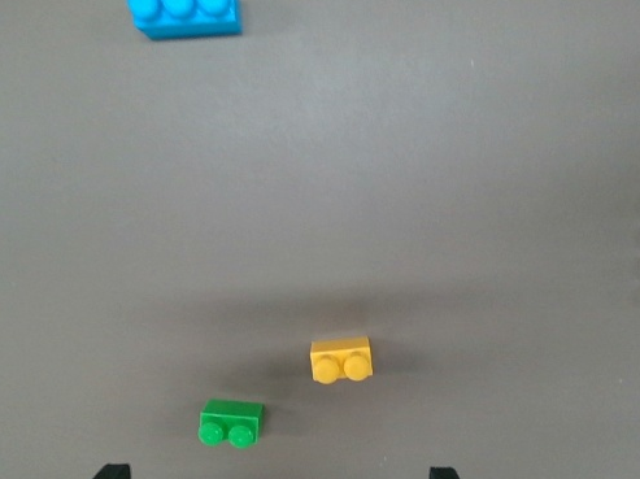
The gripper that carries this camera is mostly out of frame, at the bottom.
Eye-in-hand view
Work out how far left or right the green brick is from the claw. Roughly is fine. Don't use digits.
Answer: left: eight centimetres
Does the yellow block sit on the left-hand side of the gripper in this picture? Reply YES or NO.
Answer: NO
Determine if the end effector, advanced 16 centimetres along its pointing direction, would still be short of the green brick. Reply YES or NO.
Answer: YES
how far do I still have to push forward to be even with the yellow block
Roughly is fine. Don't use digits.
Answer: thirty-five centimetres
